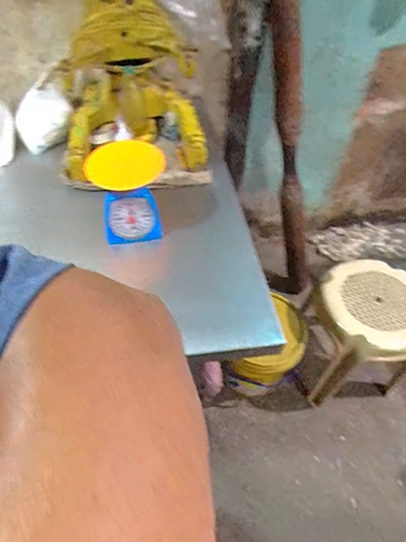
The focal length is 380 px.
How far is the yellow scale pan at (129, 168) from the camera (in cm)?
90.5
